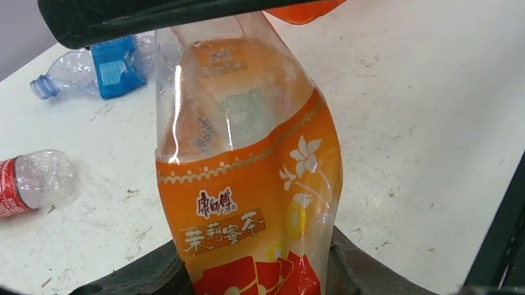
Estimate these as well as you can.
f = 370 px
Query: left/right distance from the fingertips to the bottle at (x=22, y=184)
Result: Around 27.9 cm left.
Query: how far forward must the claw go to be level with the bottle at (x=22, y=184)
Result: Around 16.4 cm to go.
